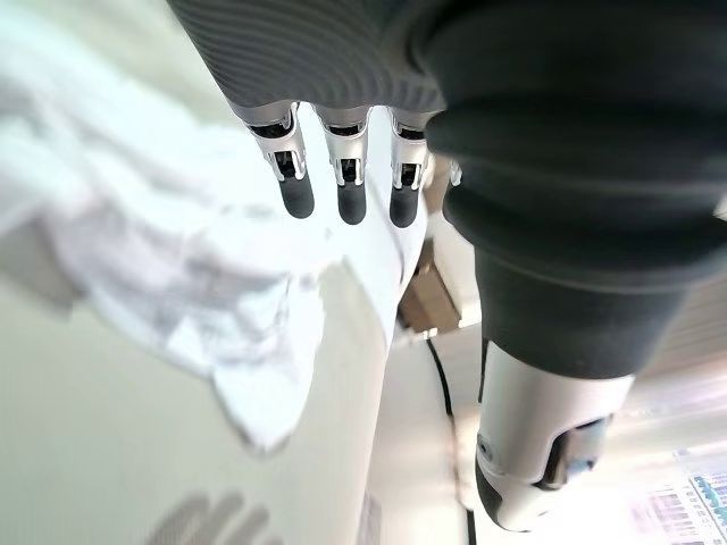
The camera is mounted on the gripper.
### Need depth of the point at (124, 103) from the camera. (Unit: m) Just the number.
0.245

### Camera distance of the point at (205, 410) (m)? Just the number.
0.241

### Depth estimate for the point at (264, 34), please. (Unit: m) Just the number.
0.063

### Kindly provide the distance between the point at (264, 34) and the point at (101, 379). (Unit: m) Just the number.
0.207

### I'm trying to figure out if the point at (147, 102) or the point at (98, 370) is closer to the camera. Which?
point at (98, 370)

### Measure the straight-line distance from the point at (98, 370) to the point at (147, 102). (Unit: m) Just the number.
0.200

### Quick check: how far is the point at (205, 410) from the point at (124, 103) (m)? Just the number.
0.220

